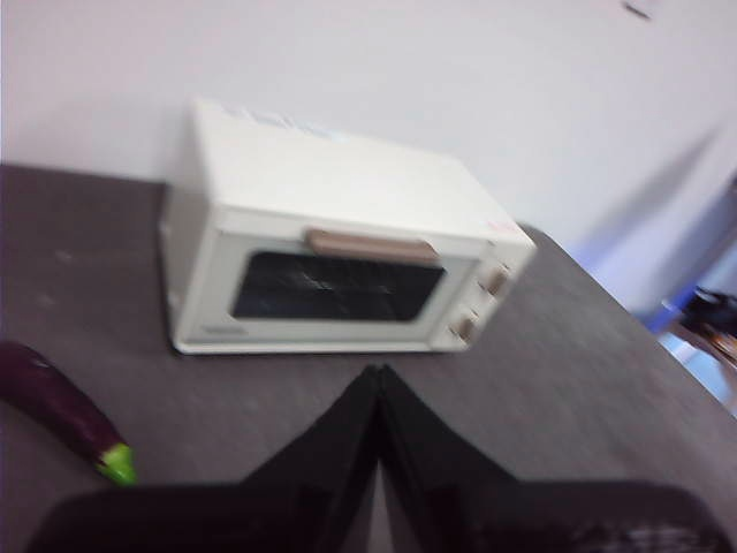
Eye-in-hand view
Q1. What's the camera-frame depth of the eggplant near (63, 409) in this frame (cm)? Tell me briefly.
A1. Close to 40.6 centimeters.

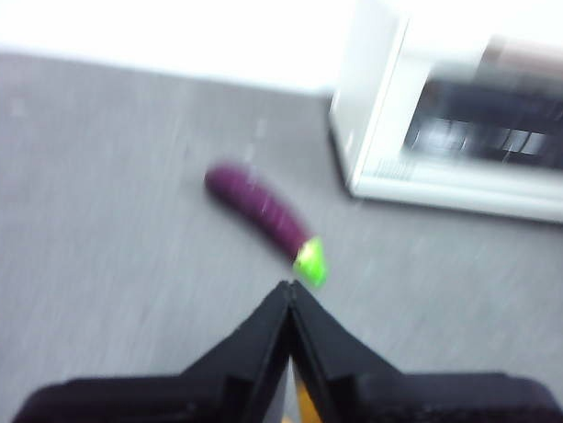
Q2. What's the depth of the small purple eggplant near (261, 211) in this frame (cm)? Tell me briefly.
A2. Close to 37.8 centimeters.

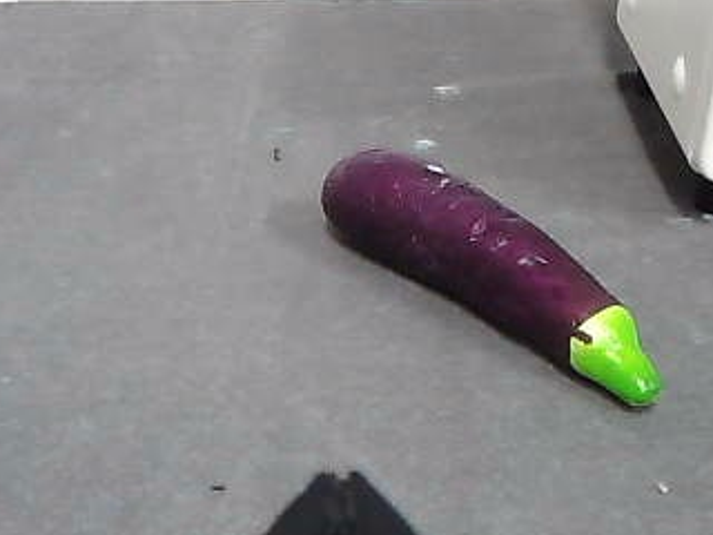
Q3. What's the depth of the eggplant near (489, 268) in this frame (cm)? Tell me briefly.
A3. Close to 36.0 centimeters.

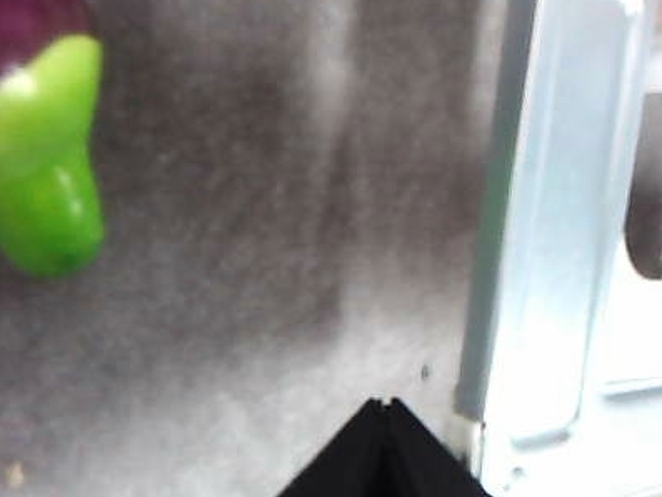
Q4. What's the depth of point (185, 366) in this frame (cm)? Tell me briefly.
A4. Close to 13.6 centimeters.

